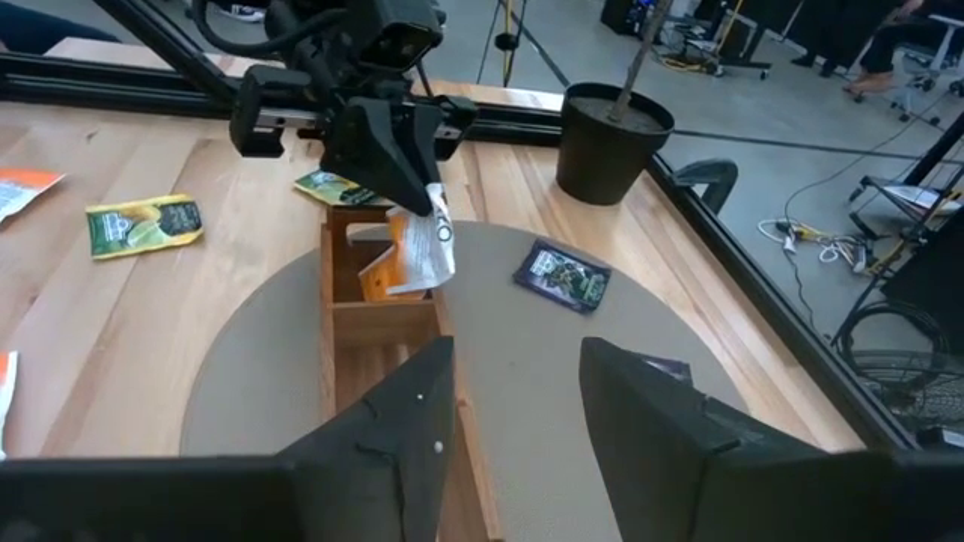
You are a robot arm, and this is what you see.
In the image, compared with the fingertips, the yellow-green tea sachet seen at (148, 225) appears higher.
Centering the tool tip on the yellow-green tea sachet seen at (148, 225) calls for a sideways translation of 27.3 centimetres left.
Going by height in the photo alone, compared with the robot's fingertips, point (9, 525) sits lower.
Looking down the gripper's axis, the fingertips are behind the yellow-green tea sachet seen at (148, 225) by 27.7 centimetres.
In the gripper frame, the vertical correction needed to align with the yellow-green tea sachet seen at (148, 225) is 4.3 centimetres down.
